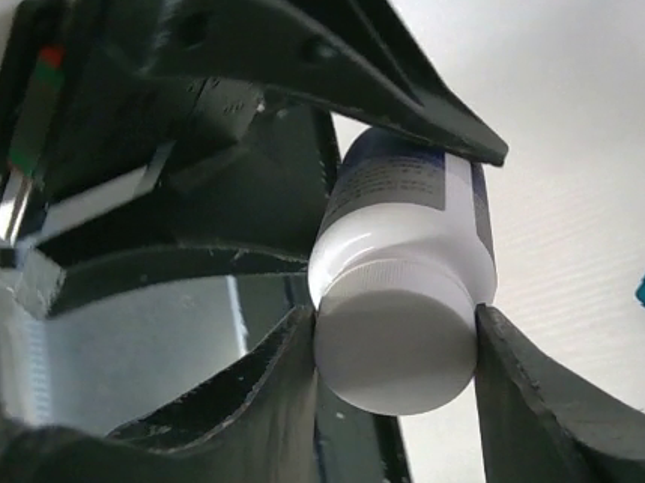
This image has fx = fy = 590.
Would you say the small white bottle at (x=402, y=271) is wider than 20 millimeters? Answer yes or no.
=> Yes.
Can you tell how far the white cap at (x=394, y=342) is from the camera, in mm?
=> Around 132 millimeters.
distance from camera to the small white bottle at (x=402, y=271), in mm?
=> Around 131 millimeters.
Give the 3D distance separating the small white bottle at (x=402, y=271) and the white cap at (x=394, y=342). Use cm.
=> Around 1.6 centimeters.
